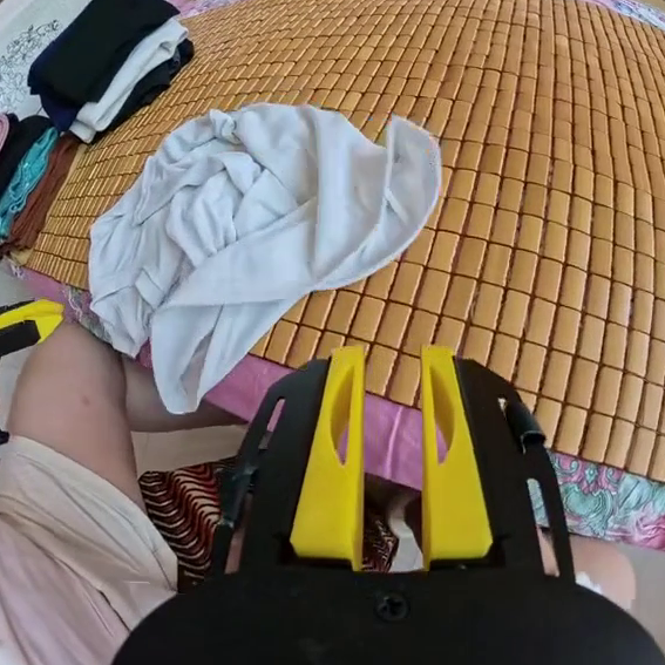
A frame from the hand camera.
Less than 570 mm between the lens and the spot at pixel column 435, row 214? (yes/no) Yes
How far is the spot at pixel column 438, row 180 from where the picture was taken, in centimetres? 35.3
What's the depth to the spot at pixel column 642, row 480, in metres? 0.220
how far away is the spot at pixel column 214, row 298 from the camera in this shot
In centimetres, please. 40.6
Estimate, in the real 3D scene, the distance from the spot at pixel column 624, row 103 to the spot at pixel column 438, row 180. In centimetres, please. 37.1
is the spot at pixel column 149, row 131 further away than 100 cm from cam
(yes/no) No
